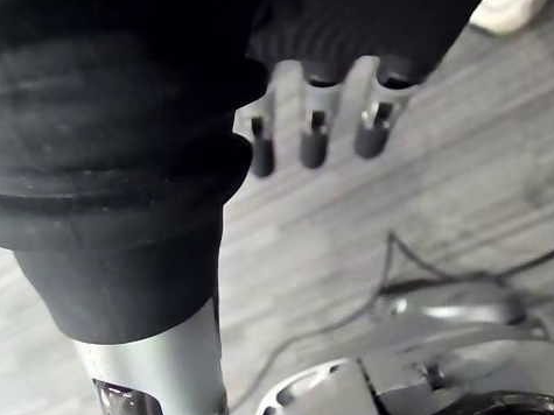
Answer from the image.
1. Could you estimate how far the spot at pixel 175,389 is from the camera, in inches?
about 3.5 in
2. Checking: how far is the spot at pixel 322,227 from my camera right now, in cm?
about 60.0 cm
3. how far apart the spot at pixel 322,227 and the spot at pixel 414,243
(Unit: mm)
about 149 mm
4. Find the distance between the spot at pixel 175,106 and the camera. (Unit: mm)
about 49 mm
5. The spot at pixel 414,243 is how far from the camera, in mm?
about 544 mm
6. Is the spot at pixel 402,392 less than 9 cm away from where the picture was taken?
no
